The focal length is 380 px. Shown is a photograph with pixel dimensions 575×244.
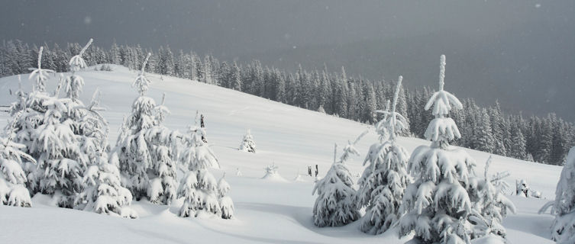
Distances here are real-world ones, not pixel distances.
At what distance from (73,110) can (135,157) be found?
2717 mm

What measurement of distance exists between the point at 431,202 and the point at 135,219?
7.79m

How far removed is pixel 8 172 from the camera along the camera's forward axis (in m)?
9.68

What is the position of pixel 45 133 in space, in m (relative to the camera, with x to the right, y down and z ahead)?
(-7.40, 0.34, 11.53)

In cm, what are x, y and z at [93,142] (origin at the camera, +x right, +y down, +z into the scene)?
(-681, 71, 1323)

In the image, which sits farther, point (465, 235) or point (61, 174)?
point (61, 174)

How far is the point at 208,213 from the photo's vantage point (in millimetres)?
13414

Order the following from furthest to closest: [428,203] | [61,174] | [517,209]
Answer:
1. [517,209]
2. [61,174]
3. [428,203]

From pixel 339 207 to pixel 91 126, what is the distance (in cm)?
998

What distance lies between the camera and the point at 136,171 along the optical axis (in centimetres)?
1450

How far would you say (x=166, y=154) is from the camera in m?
14.5

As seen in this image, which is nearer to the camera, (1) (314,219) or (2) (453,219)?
(2) (453,219)

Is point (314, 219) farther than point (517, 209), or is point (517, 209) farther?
point (517, 209)

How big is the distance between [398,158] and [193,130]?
24.8 ft

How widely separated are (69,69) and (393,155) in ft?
39.8

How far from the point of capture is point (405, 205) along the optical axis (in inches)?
365

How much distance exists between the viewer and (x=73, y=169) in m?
12.1

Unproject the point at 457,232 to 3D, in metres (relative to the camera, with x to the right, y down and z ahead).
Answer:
(3.64, 2.38, 8.09)

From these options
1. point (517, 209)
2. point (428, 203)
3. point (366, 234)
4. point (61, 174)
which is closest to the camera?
point (428, 203)

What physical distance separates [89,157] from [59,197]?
1.55 m

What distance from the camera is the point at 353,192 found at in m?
15.7

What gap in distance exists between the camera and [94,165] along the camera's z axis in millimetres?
11375

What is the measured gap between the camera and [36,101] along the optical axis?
40.5 ft
